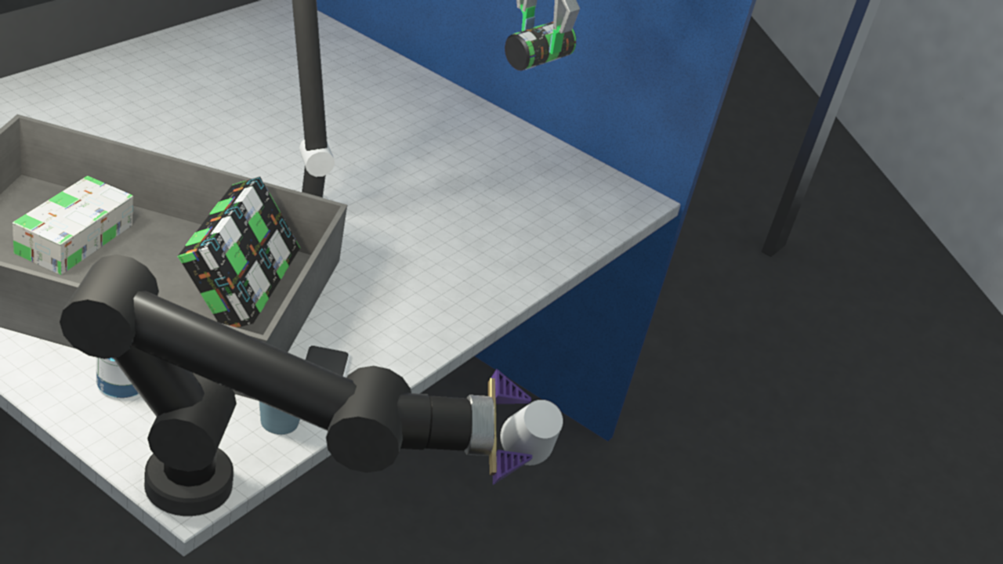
Estimate, in the real 3D scene, the distance from the box at column 240, row 253 to the can at column 536, row 47.
(A) 0.2 metres
(B) 0.6 metres
(C) 0.3 metres

(B)

Report the depth value at the spot at pixel column 532, row 183.
(A) 2.6 metres
(B) 24.2 metres
(C) 11.5 metres
(D) 5.4 metres

(A)

Could you work out the distance between the spot at pixel column 165, row 179 and the cup at column 533, row 431?
(A) 0.5 metres
(B) 0.3 metres
(C) 0.1 metres
(D) 1.0 metres

(D)

distance from camera to the cup at column 533, row 431?
(A) 0.9 metres
(B) 1.6 metres

(B)

distance the spot at pixel column 302, row 23 and the spot at pixel column 532, row 183
(A) 0.4 metres
(B) 0.7 metres
(C) 0.3 metres

(B)

Guess how far the spot at pixel column 41, row 121 is from the lens.
(A) 2.2 metres
(B) 4.3 metres

(A)

